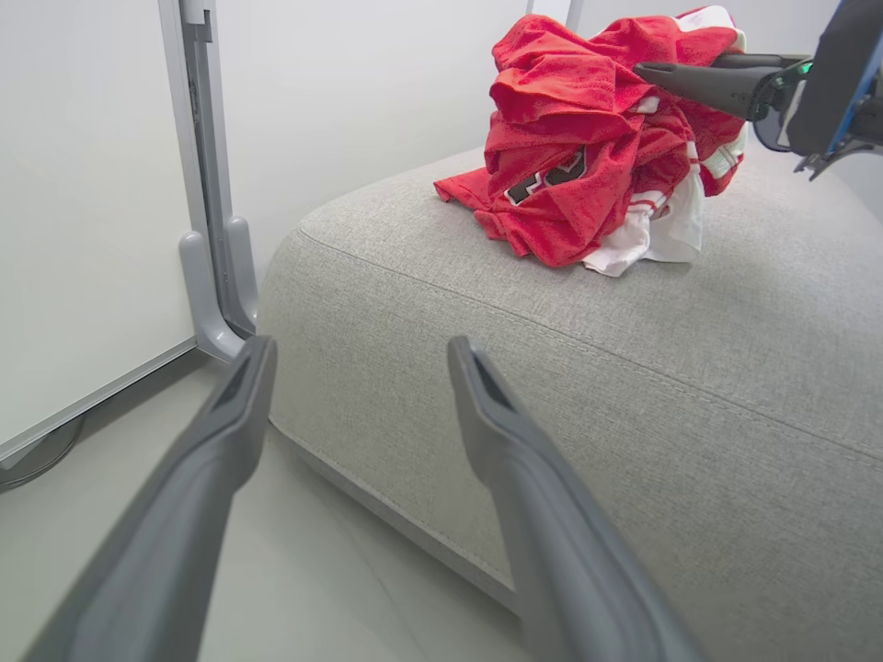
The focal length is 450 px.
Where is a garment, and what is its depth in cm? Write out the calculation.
Pixel: (587, 189)
Opposite edges: (486, 142), (743, 140)
Span in pixels = √((743 − 486)² + (142 − 140)²) = 257 px
Real span ≈ 17.1 cm
Depth = focal length × real span ÷ span in pixels = 450 × 17.1 ÷ 257 = 29.9 cm
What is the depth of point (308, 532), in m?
0.521
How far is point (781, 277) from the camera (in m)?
0.308
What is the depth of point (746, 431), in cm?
23.6
